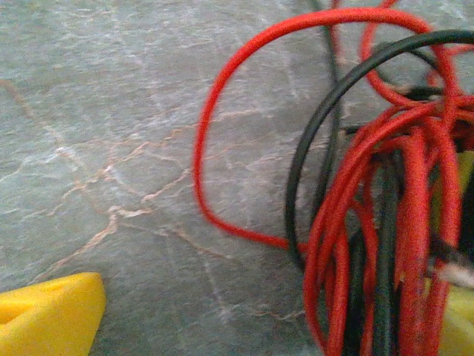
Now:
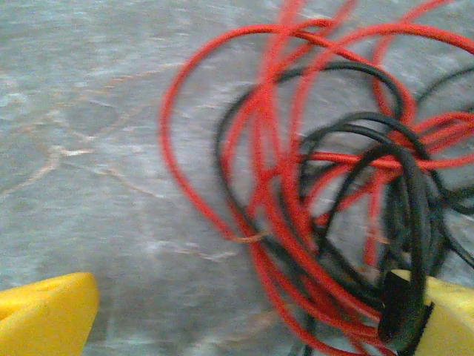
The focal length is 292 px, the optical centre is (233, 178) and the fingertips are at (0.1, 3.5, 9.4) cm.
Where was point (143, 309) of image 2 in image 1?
out of view
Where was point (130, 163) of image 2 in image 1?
[196, 223]
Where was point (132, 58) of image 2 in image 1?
[191, 107]
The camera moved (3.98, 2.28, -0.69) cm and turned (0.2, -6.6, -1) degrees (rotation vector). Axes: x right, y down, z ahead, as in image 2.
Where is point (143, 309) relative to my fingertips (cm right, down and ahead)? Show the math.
Same point in image 1: out of view, so can't triangulate
Estimated depth ≈ 11.0 cm
Right of the camera = (x - centre x) × depth / focal length = (143 - 233) × 11.0 / 292 = -3.4 cm
Down from the camera = (y - centre y) × depth / focal length = (309 - 178) × 11.0 / 292 = 4.9 cm
From the fingertips = (right, down, depth) - fingertips = (-3.4, 4.9, 11.0) - (0.1, 3.5, 9.4) = (-3.5, 1.4, 1.6) cm
Between the fingers? no
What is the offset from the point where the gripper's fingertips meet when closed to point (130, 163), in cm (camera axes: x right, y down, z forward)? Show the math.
Same point in image 1: (196, 223)
Lens distortion: small
With the camera's turn undone = (196, 223) rotated by (-0.2, 6.6, 1) degrees = (229, 223)
Parallax in x = 229 - 130 = 99 px
Pixels from centre = 229 - 233 = -4 px
Depth = (focal length × move right - pixels from centre × move ahead) / parallax = (292 × 3.98 - (-4) × (-0.69)) / 99 = (1162.16 - 2.76) / 99 = 1159.4 / 99 = 11.7 cm
Right of the camera = (x - centre x) × depth / focal length = (130 - 233) × 11.7 / 292 = -4.1 cm
Down from the camera = (y - centre y) × depth / focal length = (163 - 178) × 11.7 / 292 = -0.6 cm
From the fingertips = (right, down, depth) - fingertips = (-4.1, -0.6, 11.7) - (0.1, 3.5, 9.4) = (-4.2, -4.1, 2.3) cm
Between the fingers? no
